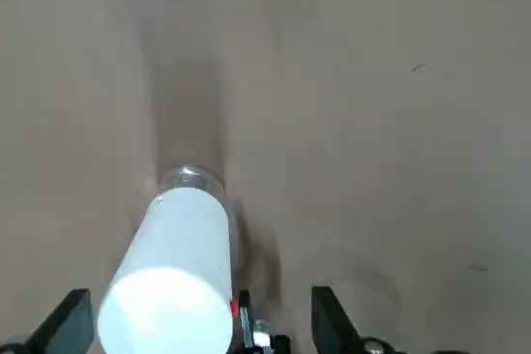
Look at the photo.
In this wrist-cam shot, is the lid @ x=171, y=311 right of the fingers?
no

